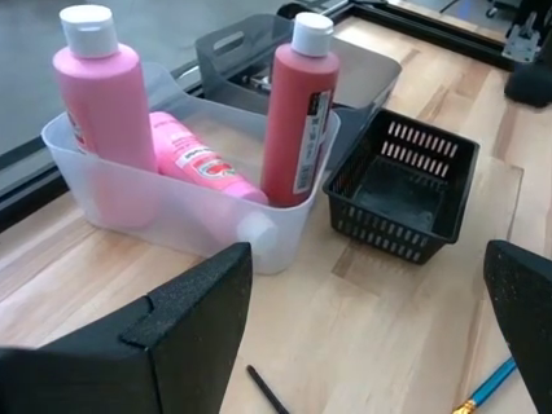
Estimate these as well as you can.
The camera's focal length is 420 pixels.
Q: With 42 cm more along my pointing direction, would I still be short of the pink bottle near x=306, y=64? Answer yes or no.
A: no
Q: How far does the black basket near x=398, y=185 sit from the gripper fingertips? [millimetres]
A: Looks like 335 mm.
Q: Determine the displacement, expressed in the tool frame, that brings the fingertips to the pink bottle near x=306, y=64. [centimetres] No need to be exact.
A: Move the gripper 3 cm to the left, 3 cm up and 21 cm forward.
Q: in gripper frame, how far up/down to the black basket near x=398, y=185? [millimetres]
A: Move 95 mm down.
